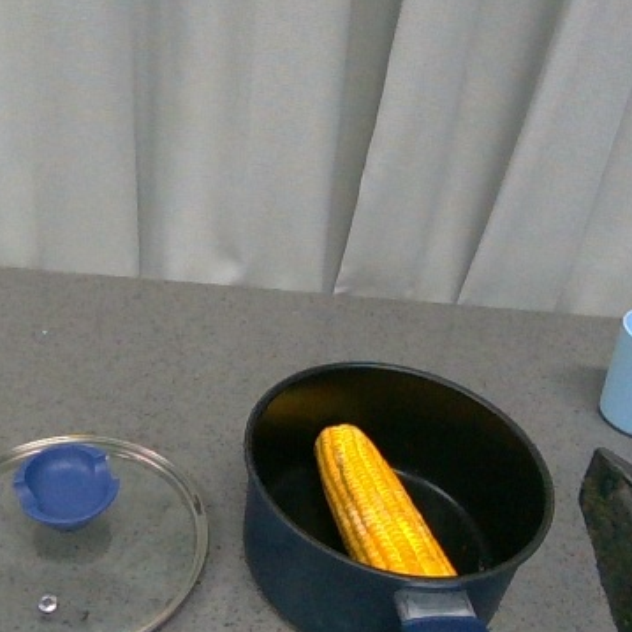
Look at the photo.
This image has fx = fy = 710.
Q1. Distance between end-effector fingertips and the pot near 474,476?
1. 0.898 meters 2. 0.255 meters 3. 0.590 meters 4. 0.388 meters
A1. 4

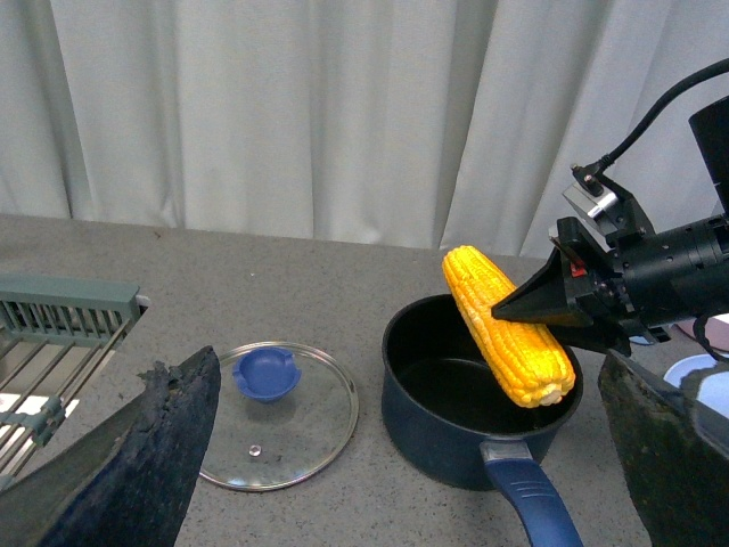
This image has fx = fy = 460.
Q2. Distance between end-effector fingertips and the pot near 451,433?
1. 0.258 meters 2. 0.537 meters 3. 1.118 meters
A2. 1

